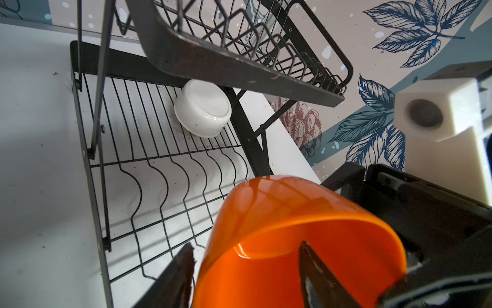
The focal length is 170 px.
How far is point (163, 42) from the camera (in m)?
0.068
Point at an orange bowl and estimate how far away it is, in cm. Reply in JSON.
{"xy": [277, 211], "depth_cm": 8.3}
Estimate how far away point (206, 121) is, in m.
0.315
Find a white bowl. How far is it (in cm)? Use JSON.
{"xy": [202, 107], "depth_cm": 31.0}
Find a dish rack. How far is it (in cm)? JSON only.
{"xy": [130, 143], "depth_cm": 27.4}
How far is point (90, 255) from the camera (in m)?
0.197
